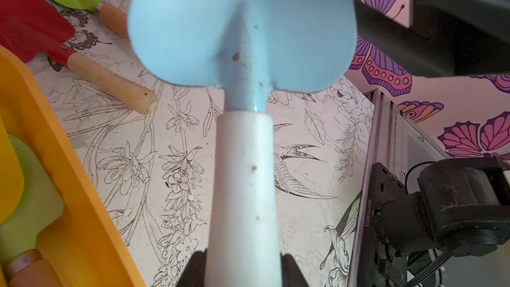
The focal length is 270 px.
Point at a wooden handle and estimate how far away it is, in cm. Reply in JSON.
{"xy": [140, 97], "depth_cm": 23.6}
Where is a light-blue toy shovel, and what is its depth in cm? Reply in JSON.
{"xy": [241, 14], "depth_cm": 7.4}
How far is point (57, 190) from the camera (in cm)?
18.8
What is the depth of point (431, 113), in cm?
56.4
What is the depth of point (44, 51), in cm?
24.6
